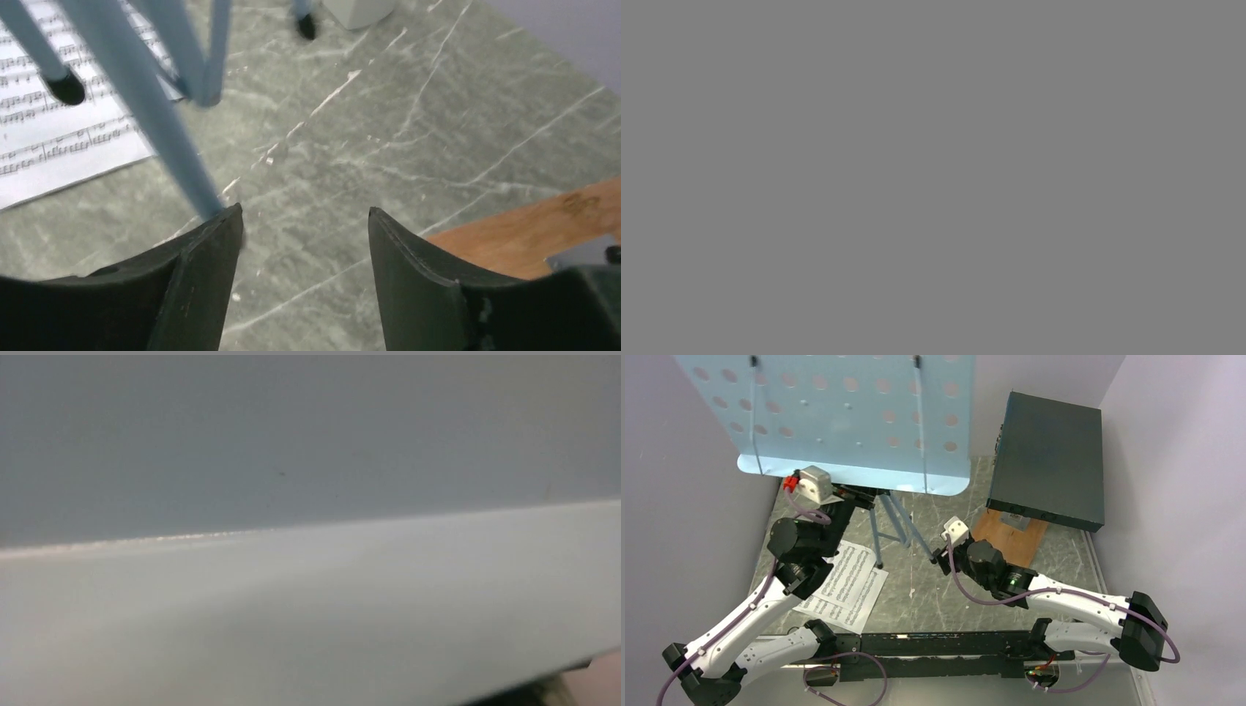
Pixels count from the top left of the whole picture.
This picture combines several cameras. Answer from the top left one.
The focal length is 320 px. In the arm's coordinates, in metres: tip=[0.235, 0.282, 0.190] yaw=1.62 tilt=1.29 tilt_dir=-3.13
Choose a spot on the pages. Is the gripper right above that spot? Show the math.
Pages: at (59, 138)
Where the gripper would land: (289, 266)
Gap right in the picture ≈ -0.240 m
Gap up in the picture ≈ 0.120 m
Picture right, in the arm's axes = (cos(yaw), sin(yaw)) = (cos(1.62), sin(1.62)) = (-0.049, 0.999)
Picture up, in the arm's axes = (-sin(yaw), cos(yaw)) = (-0.999, -0.049)
Move = gap right × picture right + gap up × picture up = -0.240 × (-0.049, 0.999) + 0.120 × (-0.999, -0.049) = (-0.108, -0.246) m
Target = tip + move = (0.235, 0.282) + (-0.108, -0.246) = (0.127, 0.036) m
Length of the move = √((-0.108)² + (-0.246)²) = 0.269 m
Lined up (within 0.02 m)? 0.269 ≥ 0.02, so no
